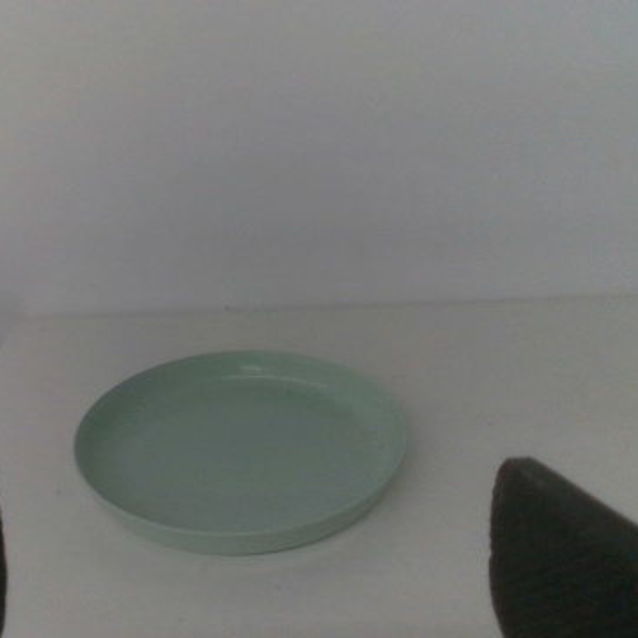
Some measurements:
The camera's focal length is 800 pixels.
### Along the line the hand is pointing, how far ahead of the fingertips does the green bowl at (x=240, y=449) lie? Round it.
30 centimeters

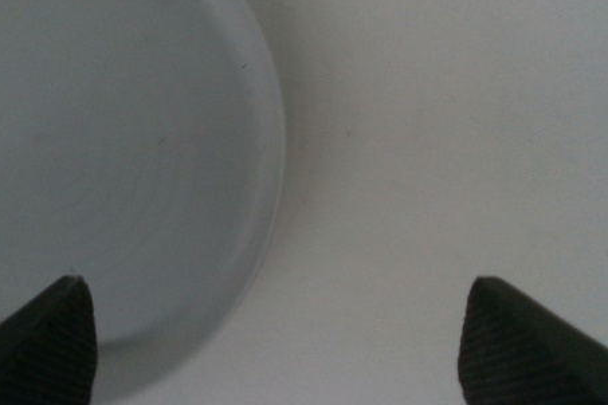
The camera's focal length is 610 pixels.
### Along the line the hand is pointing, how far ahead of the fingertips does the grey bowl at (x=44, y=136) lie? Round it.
12 centimeters

